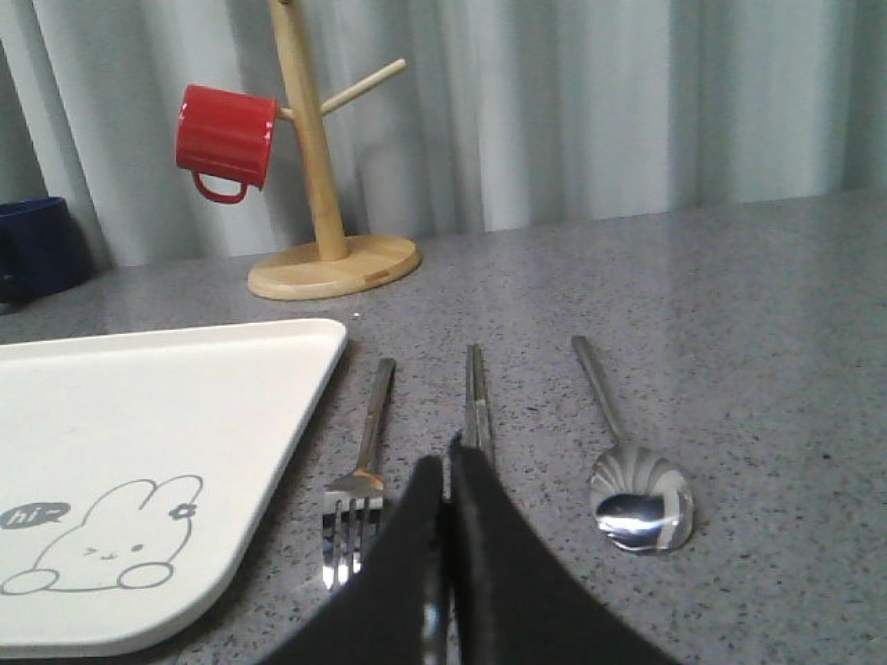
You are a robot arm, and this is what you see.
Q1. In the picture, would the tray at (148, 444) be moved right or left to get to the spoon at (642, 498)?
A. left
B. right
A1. B

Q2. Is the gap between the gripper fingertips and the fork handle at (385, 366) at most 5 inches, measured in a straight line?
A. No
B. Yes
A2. A

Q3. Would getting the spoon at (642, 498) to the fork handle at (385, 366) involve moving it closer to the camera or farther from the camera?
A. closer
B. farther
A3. B

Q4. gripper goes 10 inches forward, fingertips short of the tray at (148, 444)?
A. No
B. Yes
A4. A

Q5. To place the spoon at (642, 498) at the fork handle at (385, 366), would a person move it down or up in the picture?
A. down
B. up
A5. B

